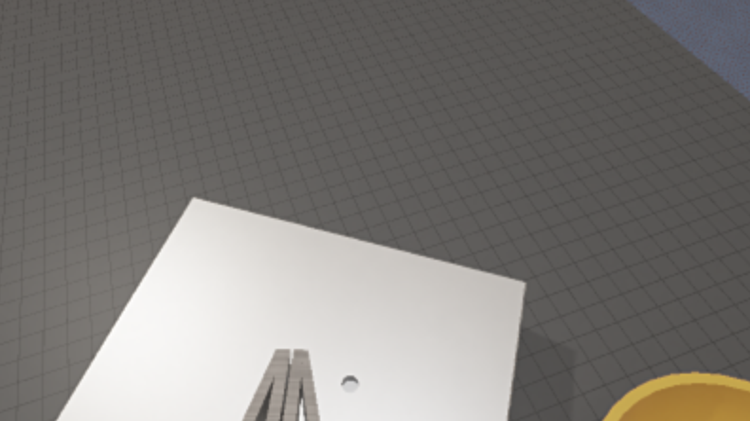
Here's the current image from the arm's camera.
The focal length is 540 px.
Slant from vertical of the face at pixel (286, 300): 90°
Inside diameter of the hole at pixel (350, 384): 0.5 cm
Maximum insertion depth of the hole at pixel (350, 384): 0.5 cm
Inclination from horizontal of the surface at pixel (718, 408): 64°
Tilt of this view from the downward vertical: 36°
